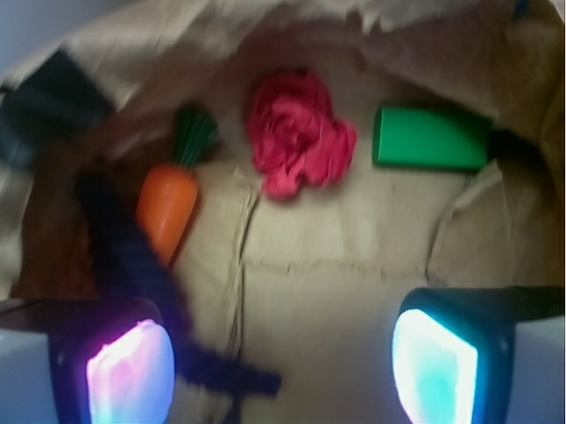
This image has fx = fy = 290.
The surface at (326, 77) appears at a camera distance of 0.156 m.
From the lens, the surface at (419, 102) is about 0.162 m away.
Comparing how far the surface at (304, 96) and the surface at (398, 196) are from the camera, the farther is the surface at (398, 196).
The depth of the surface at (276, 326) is 0.161 m.
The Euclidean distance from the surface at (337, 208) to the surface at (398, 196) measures 0.036 m.
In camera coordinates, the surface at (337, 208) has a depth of 0.170 m.
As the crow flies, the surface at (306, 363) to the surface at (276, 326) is 0.026 m.
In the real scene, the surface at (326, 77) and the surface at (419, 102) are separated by 0.056 m, point to point.
